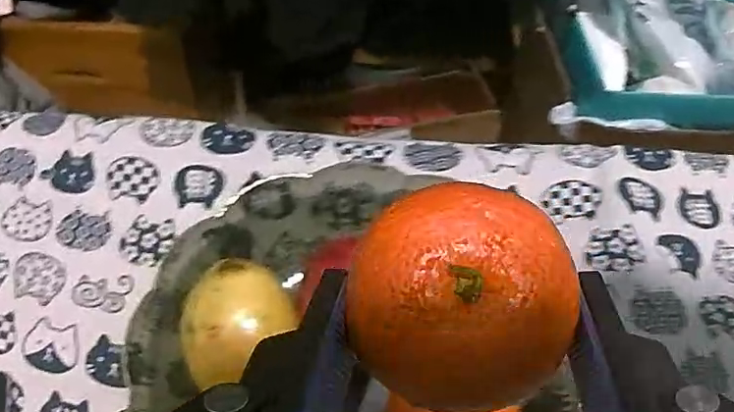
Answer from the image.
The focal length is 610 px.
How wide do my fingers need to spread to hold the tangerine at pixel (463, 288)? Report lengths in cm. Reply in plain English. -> About 4.0 cm across.
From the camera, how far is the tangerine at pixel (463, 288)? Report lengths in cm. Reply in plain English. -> Close to 9.4 cm.
